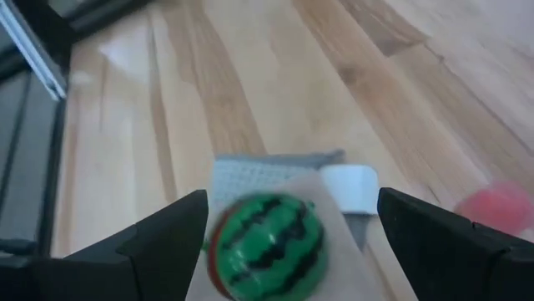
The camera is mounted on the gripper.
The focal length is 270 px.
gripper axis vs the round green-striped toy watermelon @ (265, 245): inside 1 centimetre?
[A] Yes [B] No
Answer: [B] No
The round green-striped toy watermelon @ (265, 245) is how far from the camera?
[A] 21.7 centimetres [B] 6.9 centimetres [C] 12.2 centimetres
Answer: [C] 12.2 centimetres
